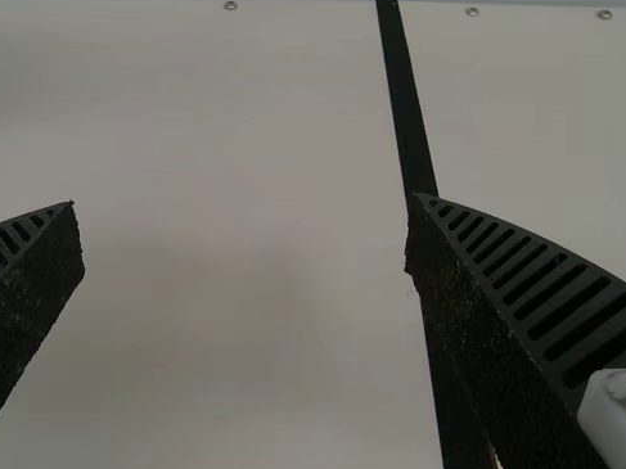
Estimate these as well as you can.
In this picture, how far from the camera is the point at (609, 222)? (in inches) 14.6in
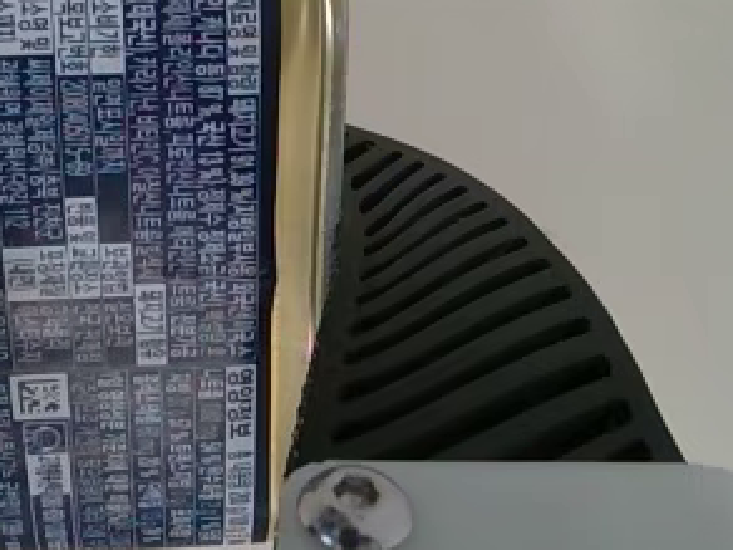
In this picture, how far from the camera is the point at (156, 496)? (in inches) 4.7in
